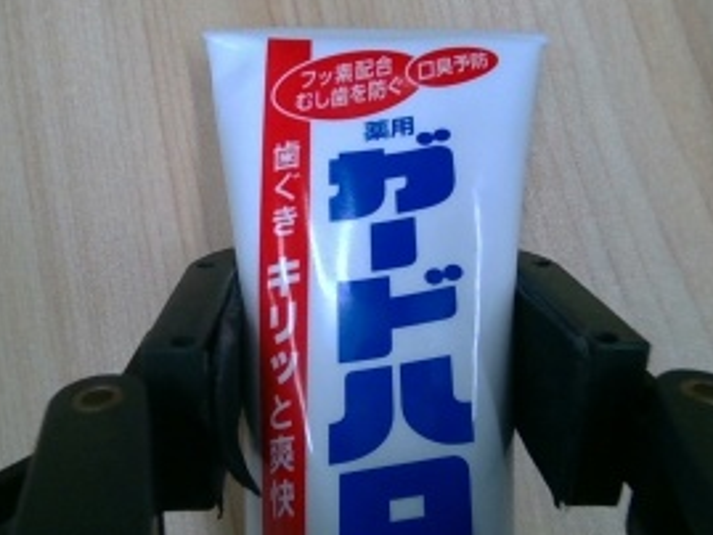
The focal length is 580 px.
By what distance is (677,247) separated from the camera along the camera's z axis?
0.118m

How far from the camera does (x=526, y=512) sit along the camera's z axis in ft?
0.367

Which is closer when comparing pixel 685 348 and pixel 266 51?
pixel 266 51

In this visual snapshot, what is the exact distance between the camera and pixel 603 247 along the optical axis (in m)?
0.117

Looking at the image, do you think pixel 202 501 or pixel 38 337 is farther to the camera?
pixel 38 337

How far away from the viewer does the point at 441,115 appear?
0.253 ft

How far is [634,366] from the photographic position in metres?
0.068

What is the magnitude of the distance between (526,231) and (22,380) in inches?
3.97

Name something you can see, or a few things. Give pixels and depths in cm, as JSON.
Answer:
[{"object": "toothpaste tube", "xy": [375, 279], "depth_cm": 7.6}]

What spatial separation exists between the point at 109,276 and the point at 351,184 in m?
0.058

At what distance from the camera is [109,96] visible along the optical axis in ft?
0.362

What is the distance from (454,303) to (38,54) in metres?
0.096

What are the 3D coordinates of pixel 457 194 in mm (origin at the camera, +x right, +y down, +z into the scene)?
(13, -10, 76)

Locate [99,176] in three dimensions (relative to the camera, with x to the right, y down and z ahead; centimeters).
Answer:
(-5.0, -1.8, 10.9)

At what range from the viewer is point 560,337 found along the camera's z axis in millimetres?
72

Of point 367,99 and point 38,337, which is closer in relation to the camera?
point 367,99

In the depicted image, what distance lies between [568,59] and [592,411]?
0.257 feet

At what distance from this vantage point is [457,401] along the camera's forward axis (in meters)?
0.074
